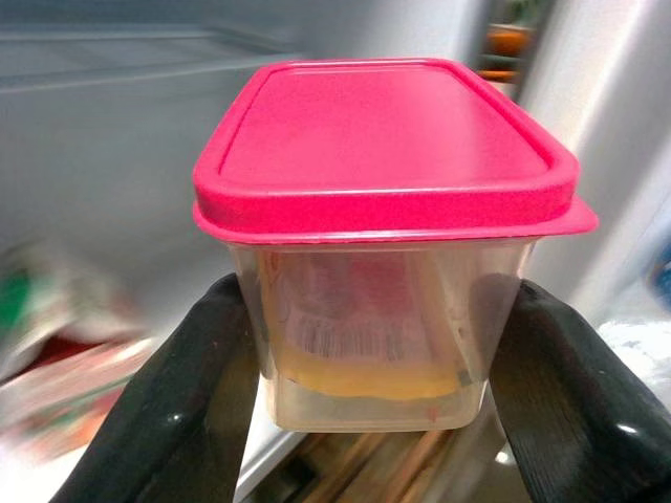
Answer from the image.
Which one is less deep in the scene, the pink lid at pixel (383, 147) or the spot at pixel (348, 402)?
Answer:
the pink lid at pixel (383, 147)
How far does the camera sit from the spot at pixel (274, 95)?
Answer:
11.0 centimeters
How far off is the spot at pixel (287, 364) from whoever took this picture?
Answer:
9.4 centimeters
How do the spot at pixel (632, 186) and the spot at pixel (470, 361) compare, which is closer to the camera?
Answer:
the spot at pixel (470, 361)
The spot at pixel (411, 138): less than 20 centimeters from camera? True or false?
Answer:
true
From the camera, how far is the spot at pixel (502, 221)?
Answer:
6.3 centimeters
